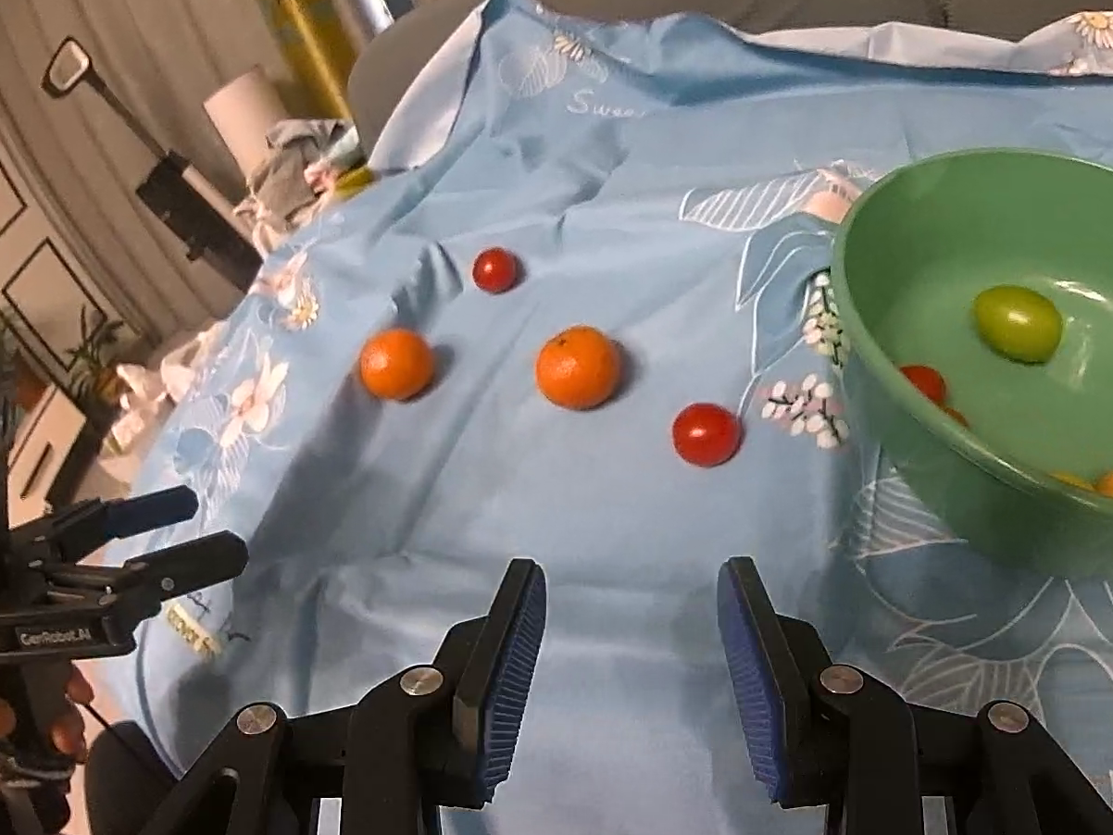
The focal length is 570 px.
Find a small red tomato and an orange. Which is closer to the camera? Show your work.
Small red tomato: at (708, 432), depth ≈ 23.3 cm
Orange: at (580, 366), depth ≈ 26.5 cm
Compare the depths: 23.3 < 26.5
Closer to the camera: small red tomato
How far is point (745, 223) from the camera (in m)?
0.33
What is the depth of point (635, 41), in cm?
48.3
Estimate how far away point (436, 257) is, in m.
0.39
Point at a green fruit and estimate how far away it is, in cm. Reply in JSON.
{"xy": [1017, 320], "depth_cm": 21.6}
